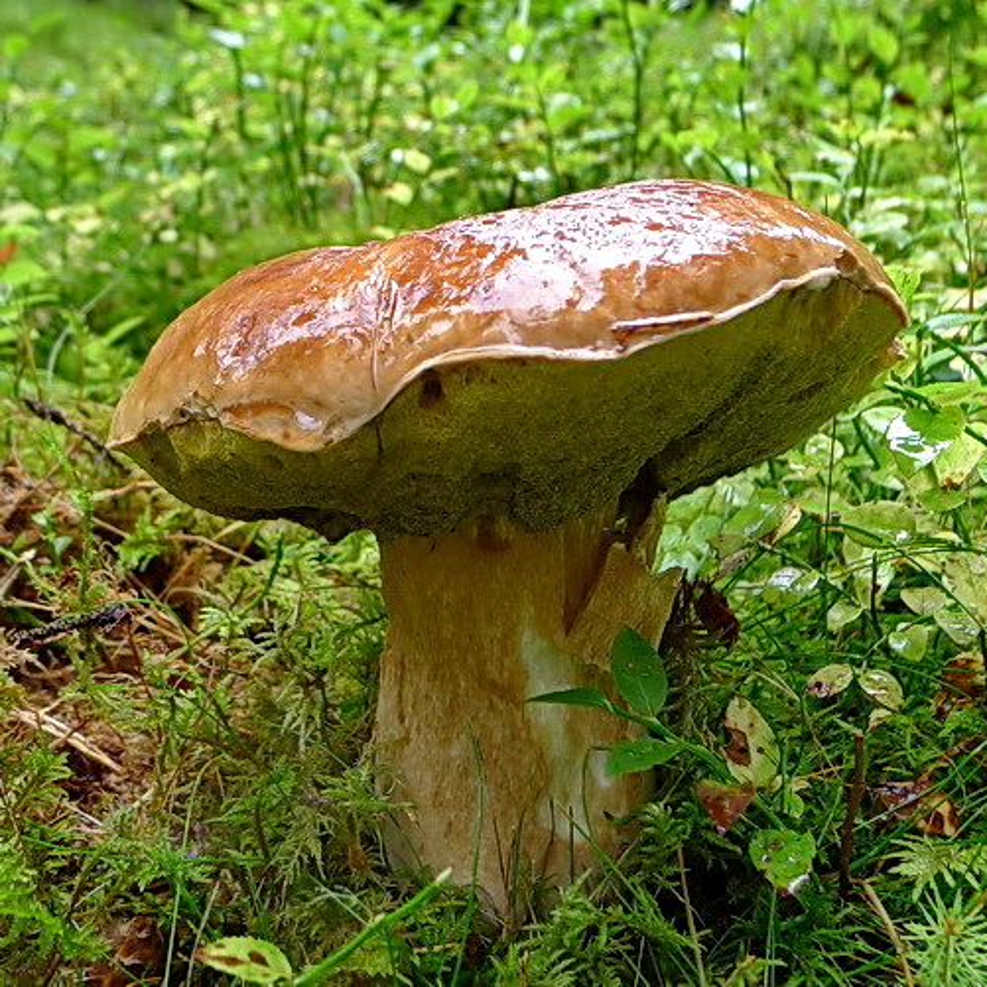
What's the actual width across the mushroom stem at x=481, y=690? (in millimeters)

I'd put it at 65 millimeters.

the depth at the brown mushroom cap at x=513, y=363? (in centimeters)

About 30.2 centimeters from the camera.

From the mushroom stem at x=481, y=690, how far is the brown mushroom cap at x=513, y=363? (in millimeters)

About 118 millimeters, straight-line.

